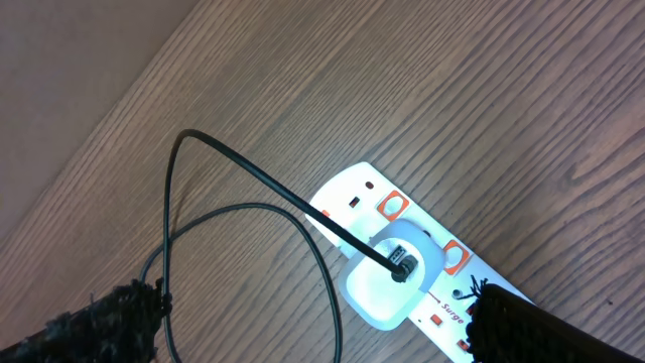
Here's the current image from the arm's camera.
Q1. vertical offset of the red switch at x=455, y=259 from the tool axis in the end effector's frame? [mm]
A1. 73 millimeters down

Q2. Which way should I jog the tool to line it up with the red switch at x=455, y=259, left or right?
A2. right

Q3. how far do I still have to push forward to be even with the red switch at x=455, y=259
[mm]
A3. 111 millimeters

